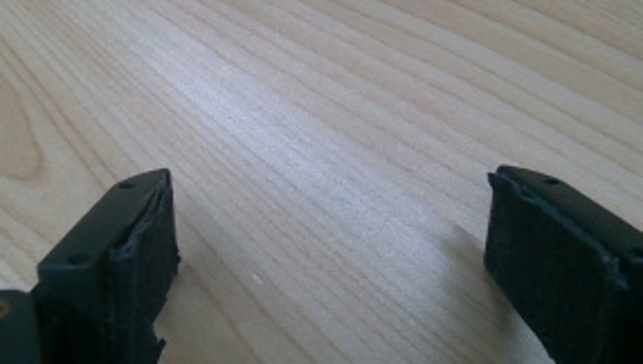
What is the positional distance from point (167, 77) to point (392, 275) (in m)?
0.077

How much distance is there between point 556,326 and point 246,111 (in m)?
0.083

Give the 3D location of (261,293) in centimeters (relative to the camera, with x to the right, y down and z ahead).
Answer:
(-1.3, 2.3, 10.2)

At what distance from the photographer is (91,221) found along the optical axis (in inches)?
2.77

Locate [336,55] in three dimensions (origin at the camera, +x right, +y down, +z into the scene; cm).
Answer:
(0.4, -3.5, 13.4)

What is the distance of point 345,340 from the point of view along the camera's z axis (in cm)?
9.9

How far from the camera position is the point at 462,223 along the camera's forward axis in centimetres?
11.2

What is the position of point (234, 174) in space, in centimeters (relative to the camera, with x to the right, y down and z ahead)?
(-2.1, -0.2, 11.5)

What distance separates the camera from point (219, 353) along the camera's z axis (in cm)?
9.6

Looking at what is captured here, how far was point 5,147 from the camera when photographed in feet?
0.378

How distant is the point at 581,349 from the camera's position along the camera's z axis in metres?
0.071

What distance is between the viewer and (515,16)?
145 mm

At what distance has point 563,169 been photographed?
0.120 metres

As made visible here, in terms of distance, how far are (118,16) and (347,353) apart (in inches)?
4.40

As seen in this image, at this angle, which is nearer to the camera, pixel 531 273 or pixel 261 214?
pixel 531 273

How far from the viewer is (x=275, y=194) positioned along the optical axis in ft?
0.371

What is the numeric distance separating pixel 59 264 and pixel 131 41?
91 mm

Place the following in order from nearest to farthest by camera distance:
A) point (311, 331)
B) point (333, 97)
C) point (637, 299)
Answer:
1. point (637, 299)
2. point (311, 331)
3. point (333, 97)

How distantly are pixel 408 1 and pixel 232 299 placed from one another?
10.1 cm

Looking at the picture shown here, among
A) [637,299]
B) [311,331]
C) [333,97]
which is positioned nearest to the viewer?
[637,299]

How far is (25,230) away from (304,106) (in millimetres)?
72

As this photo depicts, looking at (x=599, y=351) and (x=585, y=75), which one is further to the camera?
(x=585, y=75)

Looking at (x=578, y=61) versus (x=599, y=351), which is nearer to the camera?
(x=599, y=351)
